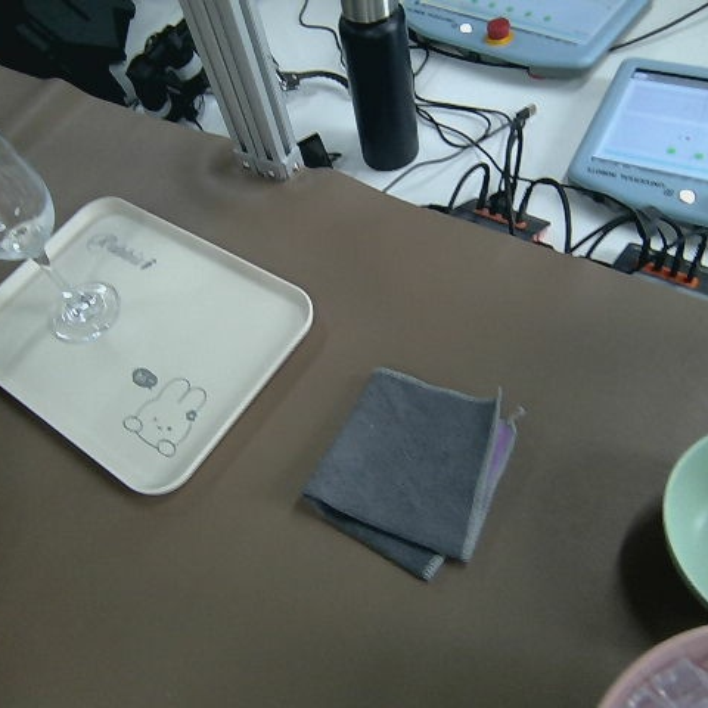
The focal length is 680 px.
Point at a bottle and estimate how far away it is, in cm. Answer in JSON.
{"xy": [373, 36], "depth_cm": 68.7}
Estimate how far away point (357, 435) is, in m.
0.52
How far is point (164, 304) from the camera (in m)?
0.64
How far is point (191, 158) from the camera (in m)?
0.75
